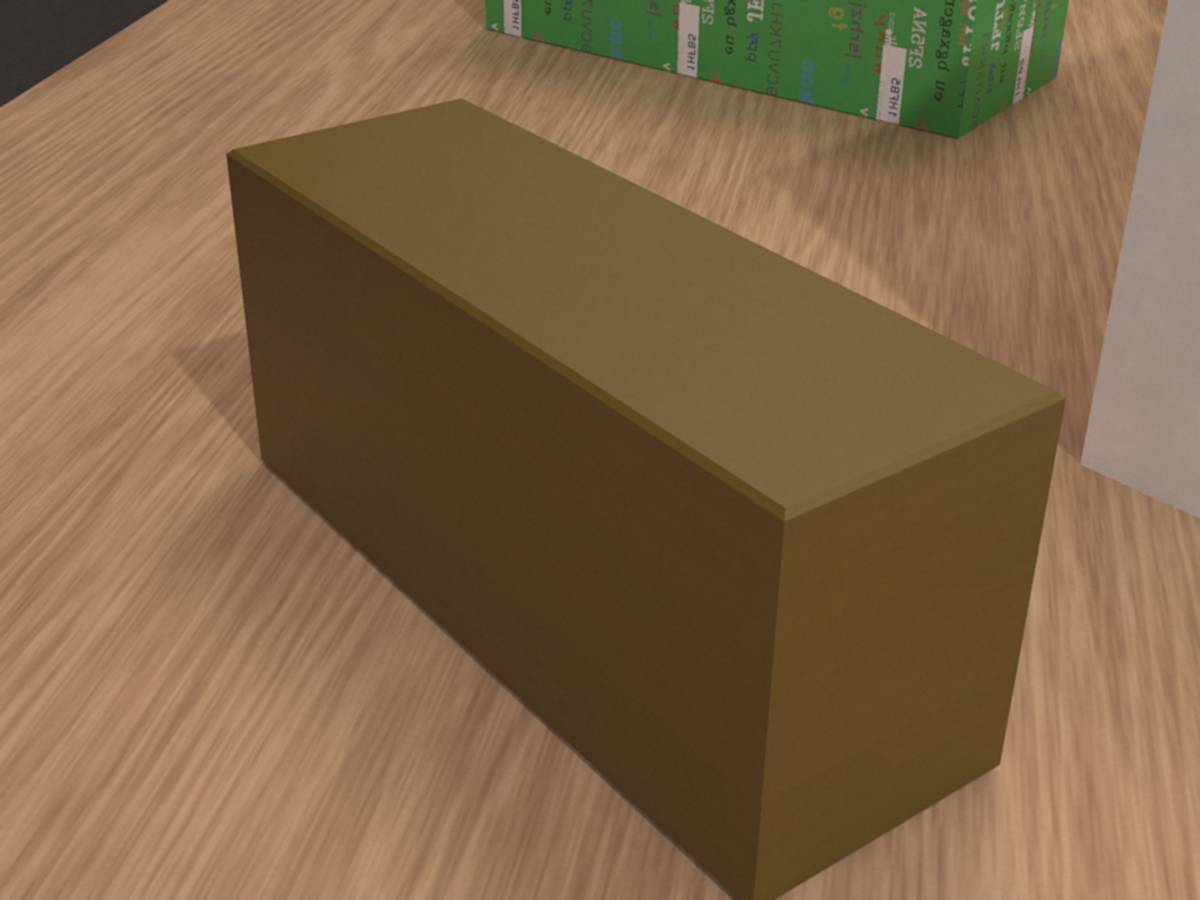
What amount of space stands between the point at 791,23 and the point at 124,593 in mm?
283

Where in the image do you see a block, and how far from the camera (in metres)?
(651, 476), 0.192 metres

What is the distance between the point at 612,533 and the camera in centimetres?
20.4

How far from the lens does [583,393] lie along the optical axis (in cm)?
19.9

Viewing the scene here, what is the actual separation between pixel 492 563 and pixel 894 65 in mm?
270

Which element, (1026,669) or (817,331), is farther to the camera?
(1026,669)

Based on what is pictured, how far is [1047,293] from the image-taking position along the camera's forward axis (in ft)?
1.197

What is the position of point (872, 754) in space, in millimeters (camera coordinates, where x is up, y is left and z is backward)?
(-39, -35, -206)

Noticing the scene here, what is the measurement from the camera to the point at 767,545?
178 millimetres

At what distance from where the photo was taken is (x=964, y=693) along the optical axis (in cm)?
21.3

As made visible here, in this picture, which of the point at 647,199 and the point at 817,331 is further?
the point at 647,199

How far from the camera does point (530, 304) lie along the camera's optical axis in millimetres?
217

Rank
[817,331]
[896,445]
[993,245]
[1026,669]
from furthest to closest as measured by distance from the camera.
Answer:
[993,245] → [1026,669] → [817,331] → [896,445]

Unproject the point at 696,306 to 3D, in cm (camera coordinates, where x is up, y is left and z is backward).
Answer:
(1.9, -1.3, -21.7)

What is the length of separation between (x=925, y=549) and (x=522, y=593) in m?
0.062

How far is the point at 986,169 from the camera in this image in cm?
43.1

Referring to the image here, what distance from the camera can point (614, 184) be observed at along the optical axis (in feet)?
0.836

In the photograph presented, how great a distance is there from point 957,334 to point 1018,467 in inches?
6.03
